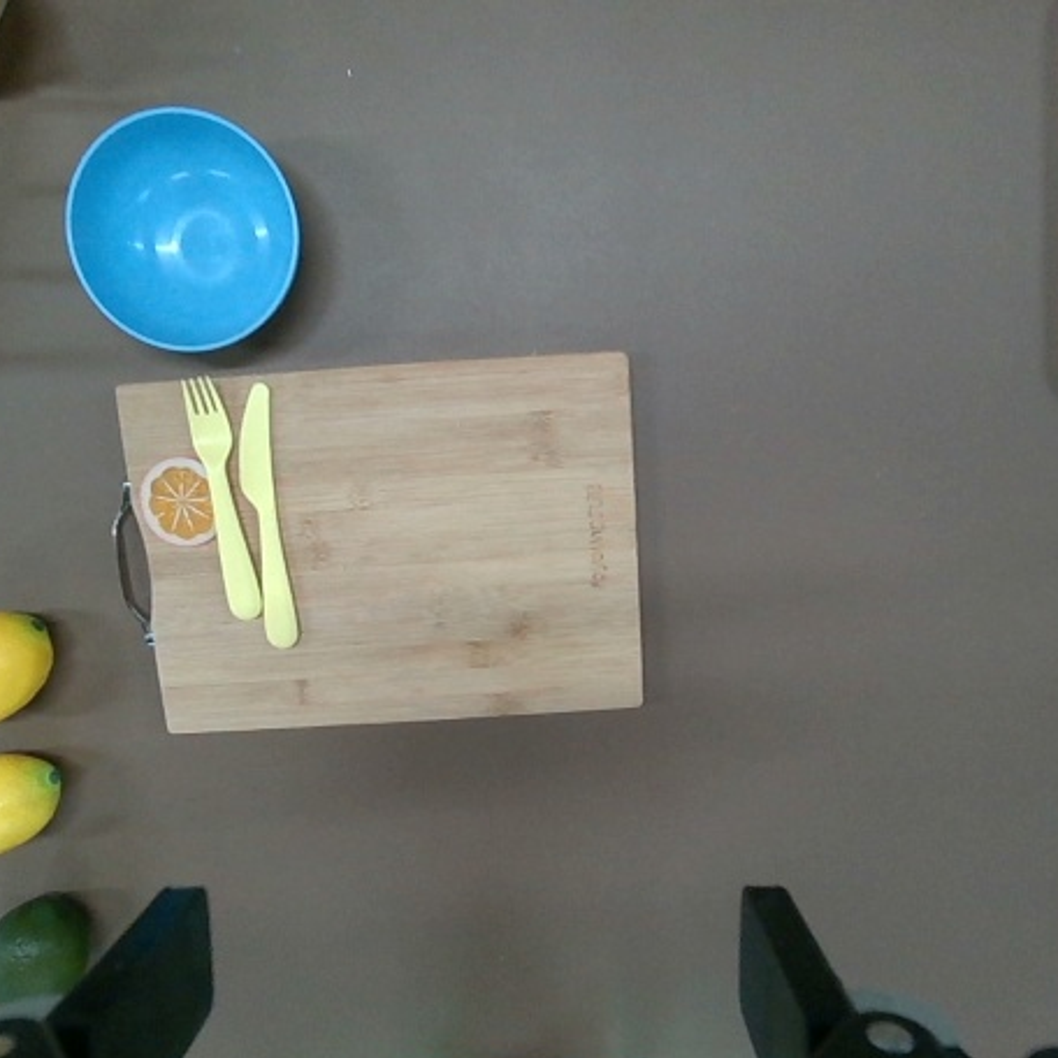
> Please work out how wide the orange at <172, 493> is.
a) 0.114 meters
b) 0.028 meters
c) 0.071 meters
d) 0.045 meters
d) 0.045 meters
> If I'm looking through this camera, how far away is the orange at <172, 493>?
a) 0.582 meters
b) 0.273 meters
a) 0.582 meters
